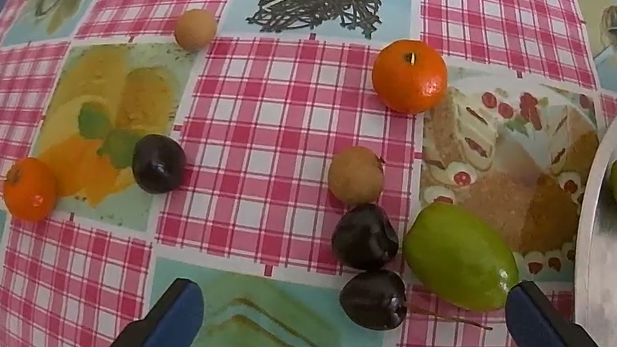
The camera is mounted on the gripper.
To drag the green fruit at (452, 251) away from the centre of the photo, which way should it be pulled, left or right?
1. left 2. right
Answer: 2. right
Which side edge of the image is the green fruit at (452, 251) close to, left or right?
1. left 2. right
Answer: 2. right
